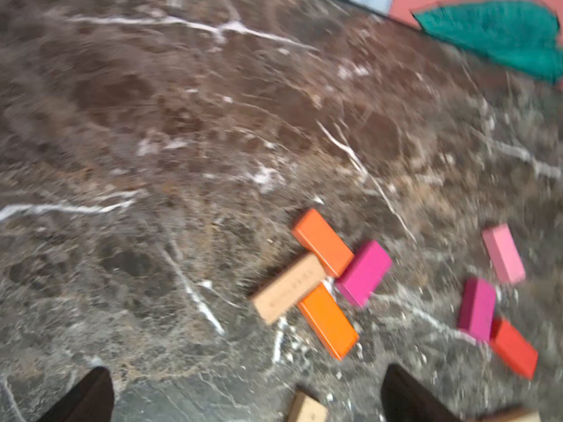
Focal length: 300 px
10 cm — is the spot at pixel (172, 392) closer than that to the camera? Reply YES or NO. NO
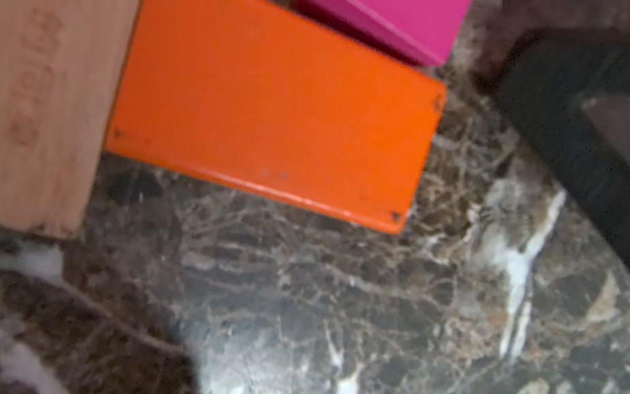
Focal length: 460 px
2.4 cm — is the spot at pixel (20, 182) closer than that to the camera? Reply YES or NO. NO
